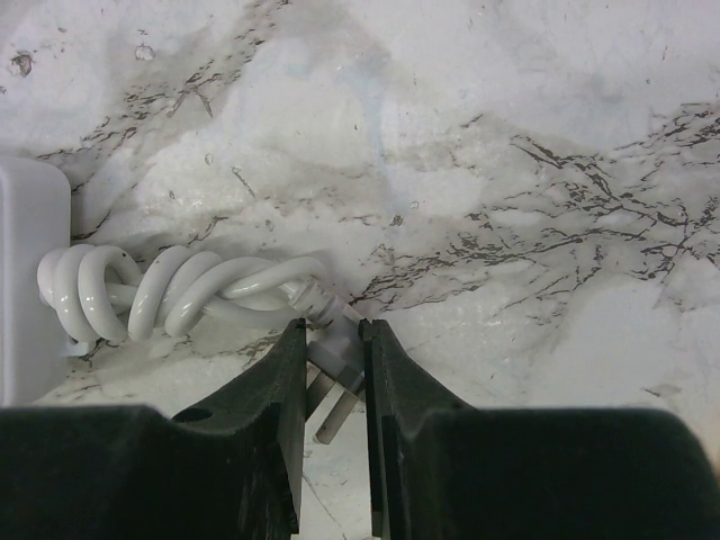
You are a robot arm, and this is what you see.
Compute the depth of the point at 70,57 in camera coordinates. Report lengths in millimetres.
147
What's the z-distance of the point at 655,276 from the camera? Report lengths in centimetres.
16.3
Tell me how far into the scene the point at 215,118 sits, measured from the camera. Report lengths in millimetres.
151
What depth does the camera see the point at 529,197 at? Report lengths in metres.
0.157
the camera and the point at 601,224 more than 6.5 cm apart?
Yes
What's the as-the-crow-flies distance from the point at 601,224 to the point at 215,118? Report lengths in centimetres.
14.2
